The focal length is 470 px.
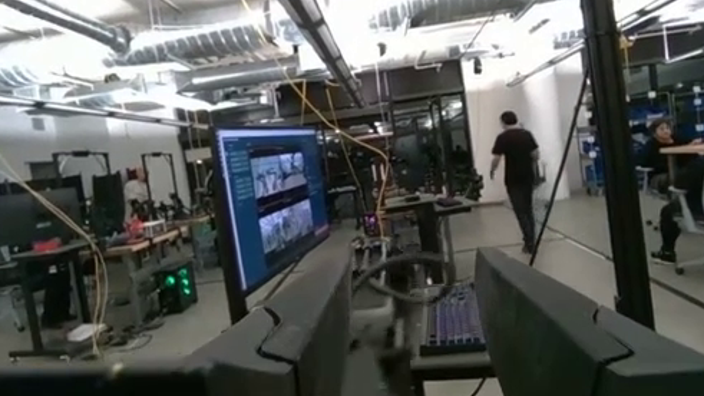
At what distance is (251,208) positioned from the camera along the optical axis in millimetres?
1238

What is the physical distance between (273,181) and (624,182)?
96.0 cm

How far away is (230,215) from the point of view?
1141mm

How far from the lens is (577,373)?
0.06m

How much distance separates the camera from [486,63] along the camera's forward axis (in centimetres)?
582.4

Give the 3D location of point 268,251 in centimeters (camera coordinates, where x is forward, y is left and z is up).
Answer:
(131.4, 23.2, -14.9)

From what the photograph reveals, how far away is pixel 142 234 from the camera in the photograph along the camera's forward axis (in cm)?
543.3

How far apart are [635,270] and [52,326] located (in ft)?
17.90

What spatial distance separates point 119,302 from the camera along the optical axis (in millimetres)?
4956

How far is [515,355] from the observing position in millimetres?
83

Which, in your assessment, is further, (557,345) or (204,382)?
(557,345)

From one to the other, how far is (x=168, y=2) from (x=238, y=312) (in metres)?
4.07

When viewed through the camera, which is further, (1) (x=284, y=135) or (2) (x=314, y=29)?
(2) (x=314, y=29)

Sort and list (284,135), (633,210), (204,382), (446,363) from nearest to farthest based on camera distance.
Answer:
(204,382) < (633,210) < (446,363) < (284,135)

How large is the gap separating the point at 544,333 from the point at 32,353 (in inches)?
209.16

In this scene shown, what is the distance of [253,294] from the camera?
1.28 metres

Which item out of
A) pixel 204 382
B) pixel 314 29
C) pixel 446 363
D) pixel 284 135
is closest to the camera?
pixel 204 382

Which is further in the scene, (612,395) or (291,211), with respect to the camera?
(291,211)

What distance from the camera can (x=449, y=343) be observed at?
44.20 inches

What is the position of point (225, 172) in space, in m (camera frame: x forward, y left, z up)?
(1.125, 0.303, 0.061)

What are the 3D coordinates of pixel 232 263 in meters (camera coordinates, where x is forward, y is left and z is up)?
(1.155, 0.291, -0.159)

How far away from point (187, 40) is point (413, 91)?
2.79m

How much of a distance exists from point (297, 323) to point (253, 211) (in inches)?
47.38
